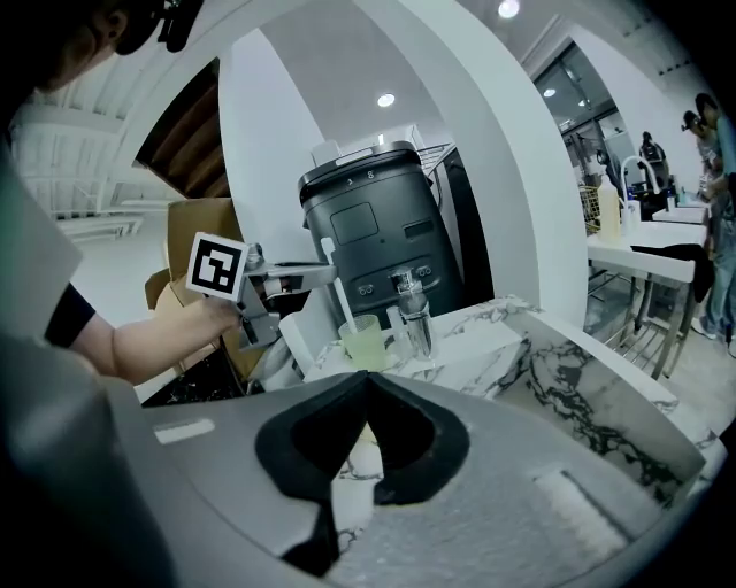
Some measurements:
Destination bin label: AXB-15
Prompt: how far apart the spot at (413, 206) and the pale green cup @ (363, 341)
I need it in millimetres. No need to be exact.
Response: Around 510 mm

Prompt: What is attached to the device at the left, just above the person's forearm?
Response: It is a square black-and-white printed marker.

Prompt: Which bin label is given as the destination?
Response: The destination bin label is AXB-15.

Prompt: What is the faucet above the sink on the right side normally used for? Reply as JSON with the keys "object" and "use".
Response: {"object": "faucet", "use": "supplying running water for washing and rinsing"}

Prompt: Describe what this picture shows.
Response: A wide-angle view from a gripper shows a marble-patterned surface with a few small items on it, a person's arm and another gripper device on the left, and a sink area with people on the right.

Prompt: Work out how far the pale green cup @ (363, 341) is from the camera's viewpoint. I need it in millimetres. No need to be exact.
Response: Around 300 mm

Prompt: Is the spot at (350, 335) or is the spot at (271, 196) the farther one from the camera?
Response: The spot at (271, 196)

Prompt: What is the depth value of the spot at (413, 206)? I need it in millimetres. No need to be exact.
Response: Around 578 mm

